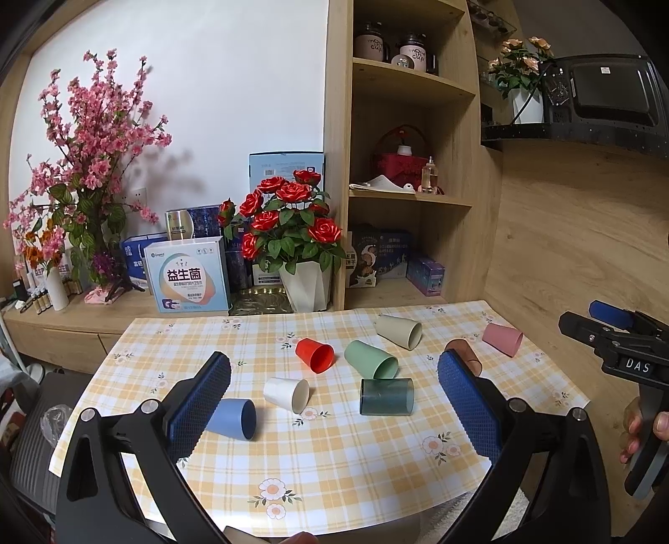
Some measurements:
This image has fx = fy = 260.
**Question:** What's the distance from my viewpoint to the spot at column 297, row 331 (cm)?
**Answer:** 67.1 cm

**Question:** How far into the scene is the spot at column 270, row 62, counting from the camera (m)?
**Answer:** 0.735 m

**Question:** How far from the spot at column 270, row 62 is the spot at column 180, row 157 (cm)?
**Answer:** 53.4 cm

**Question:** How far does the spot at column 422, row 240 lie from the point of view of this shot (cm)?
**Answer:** 105.5 cm

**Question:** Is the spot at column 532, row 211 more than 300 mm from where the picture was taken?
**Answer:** yes

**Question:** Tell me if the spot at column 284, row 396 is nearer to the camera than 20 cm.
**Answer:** no

